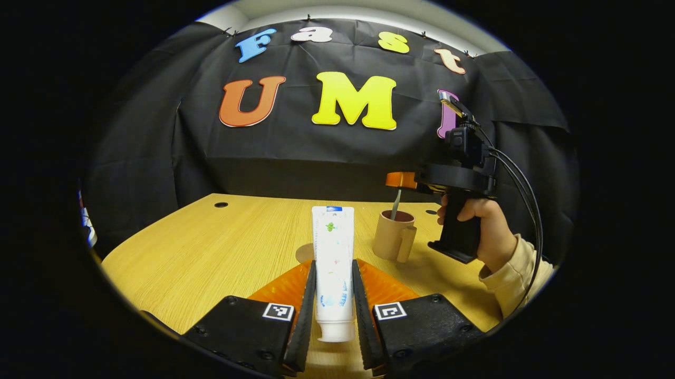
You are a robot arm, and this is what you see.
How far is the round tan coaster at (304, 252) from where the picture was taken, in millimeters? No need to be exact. 312
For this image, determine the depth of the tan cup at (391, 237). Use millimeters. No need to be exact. 284
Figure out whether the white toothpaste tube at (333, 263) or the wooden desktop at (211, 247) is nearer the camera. white toothpaste tube
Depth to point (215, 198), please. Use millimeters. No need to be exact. 557
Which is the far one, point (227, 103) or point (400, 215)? point (227, 103)
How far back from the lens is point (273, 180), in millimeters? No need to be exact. 627
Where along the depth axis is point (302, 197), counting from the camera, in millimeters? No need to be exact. 669
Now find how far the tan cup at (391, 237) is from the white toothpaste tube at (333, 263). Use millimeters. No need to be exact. 193
